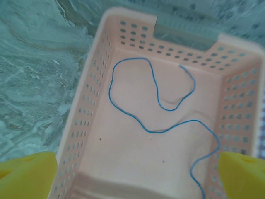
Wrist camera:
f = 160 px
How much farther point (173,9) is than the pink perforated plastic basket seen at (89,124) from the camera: 6.4 cm.
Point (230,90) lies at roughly 24.4 cm from the camera.
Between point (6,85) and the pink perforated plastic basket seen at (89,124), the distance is 15.5 cm.
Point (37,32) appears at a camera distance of 27.9 cm.
